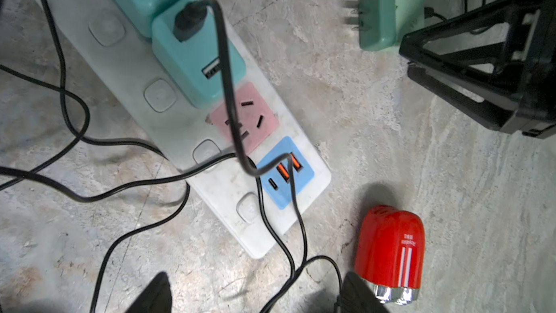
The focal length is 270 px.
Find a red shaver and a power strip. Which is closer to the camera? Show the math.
Red shaver: pixel (391, 249), depth: about 20.9 cm
Power strip: pixel (125, 61), depth: about 14.8 cm
Compare the depths: 14.8 < 20.9
Closer to the camera: power strip
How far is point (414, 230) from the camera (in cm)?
21.5
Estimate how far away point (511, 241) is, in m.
0.302
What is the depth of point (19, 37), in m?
0.156
